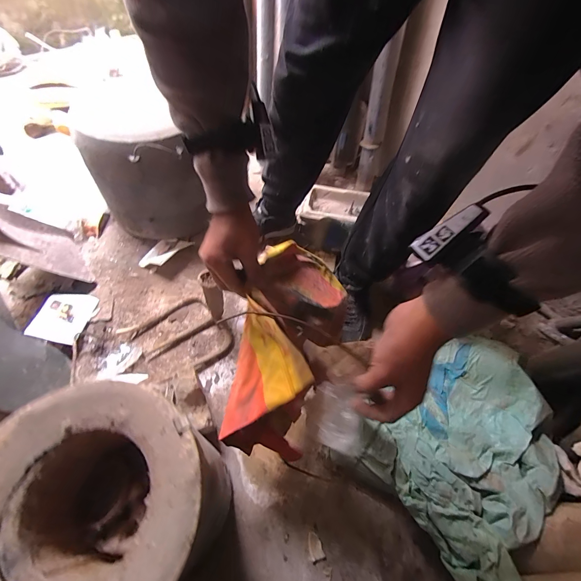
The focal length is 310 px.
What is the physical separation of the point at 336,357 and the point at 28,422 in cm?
33.2

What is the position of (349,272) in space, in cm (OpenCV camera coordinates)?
(14.3, -4.4, 74.0)

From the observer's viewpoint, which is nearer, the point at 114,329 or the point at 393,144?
the point at 114,329

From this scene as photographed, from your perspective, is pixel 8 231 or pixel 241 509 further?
pixel 8 231

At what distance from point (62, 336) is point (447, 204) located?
2.909 feet

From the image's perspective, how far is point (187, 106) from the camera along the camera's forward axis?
0.337 m

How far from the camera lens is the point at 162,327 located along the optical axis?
2.660 feet

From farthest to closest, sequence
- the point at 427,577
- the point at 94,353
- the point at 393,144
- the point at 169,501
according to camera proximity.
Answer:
the point at 393,144
the point at 94,353
the point at 427,577
the point at 169,501

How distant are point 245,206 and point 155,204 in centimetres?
58.2

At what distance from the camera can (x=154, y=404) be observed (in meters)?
0.325

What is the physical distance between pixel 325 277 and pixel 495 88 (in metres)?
0.373

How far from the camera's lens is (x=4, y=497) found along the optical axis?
0.285 metres

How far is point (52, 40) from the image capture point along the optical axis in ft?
5.548

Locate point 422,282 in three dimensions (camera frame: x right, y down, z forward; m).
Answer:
(0.326, -0.020, 0.755)

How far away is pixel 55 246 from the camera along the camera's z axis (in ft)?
2.861

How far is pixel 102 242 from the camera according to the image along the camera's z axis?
96.3 cm

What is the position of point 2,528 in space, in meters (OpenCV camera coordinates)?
(-0.260, 0.215, 0.275)

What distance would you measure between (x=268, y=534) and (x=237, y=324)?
0.450 m

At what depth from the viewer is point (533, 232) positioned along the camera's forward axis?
9.09 inches

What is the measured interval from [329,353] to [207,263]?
7.69 inches

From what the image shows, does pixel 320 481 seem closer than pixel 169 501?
No

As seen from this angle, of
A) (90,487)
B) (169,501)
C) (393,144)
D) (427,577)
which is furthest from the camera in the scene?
(393,144)

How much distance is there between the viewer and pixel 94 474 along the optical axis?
0.390 metres
